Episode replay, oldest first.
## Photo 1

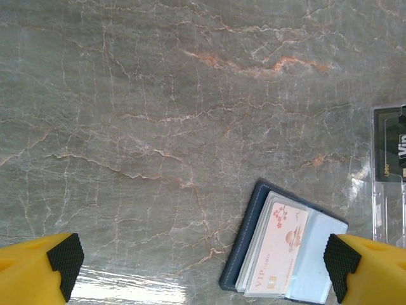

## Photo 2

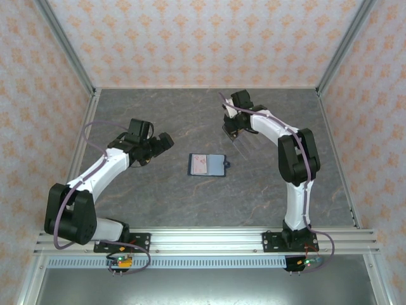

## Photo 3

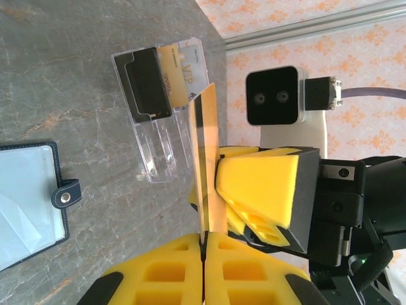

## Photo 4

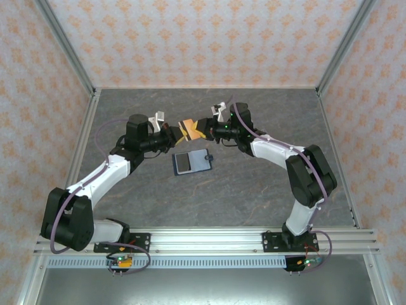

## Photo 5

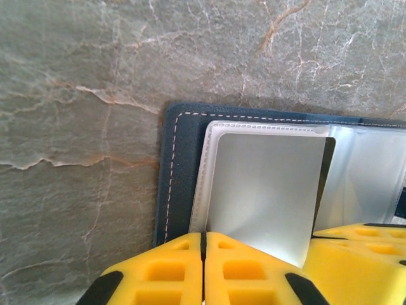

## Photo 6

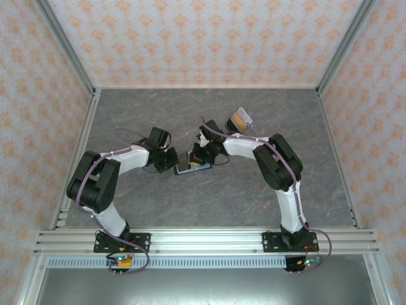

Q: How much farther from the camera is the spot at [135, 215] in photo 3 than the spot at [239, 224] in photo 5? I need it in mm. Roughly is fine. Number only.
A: 271
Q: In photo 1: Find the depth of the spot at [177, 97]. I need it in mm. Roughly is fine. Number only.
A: 191
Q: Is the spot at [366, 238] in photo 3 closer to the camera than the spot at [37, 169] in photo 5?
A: no
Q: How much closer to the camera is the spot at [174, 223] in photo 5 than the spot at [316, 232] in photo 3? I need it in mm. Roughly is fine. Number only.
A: 62
